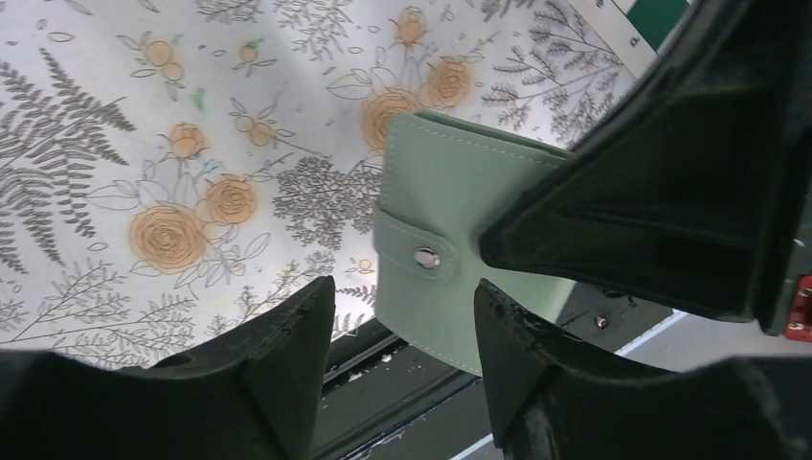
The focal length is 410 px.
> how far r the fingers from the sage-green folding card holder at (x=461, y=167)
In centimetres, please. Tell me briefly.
Something like 4.7 centimeters.
